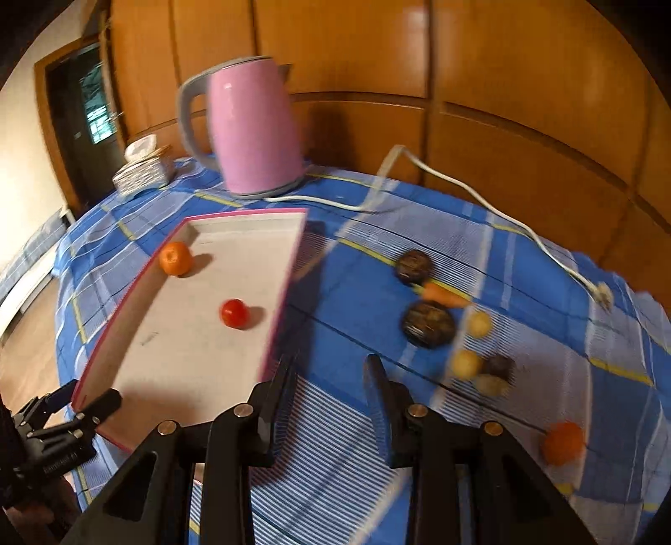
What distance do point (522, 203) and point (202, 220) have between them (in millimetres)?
510

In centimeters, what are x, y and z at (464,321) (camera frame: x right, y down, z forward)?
(13.0, 2.8, 22.6)

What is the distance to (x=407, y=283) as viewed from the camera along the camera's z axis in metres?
0.25

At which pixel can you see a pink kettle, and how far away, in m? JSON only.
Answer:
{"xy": [252, 126], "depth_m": 0.312}

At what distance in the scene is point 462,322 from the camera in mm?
226

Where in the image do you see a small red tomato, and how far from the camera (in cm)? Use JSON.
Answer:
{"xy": [235, 313], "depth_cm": 20.6}

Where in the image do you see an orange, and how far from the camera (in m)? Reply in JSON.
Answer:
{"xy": [176, 259], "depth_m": 0.257}

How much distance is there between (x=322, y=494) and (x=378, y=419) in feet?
0.35

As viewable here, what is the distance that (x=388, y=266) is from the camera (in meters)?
0.28

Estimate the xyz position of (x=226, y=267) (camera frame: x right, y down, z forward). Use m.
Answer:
(-0.121, -0.029, 0.282)

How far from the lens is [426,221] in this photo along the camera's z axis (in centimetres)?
33.7

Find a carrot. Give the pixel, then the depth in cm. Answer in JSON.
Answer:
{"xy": [445, 294], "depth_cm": 23.1}

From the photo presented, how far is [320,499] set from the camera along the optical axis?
12.8 centimetres

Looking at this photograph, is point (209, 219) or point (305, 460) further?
point (209, 219)

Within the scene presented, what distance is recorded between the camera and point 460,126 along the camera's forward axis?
31.5 centimetres

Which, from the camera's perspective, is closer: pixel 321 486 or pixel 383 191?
pixel 321 486

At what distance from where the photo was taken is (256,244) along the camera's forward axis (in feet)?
1.00

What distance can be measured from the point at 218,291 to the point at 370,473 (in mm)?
222

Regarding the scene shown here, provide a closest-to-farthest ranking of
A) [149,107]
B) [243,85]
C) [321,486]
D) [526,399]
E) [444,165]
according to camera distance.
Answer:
1. [321,486]
2. [526,399]
3. [243,85]
4. [444,165]
5. [149,107]

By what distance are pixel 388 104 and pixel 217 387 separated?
1.568 ft

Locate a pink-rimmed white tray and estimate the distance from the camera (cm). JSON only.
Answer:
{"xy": [237, 266], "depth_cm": 28.2}

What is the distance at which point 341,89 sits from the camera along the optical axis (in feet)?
1.21
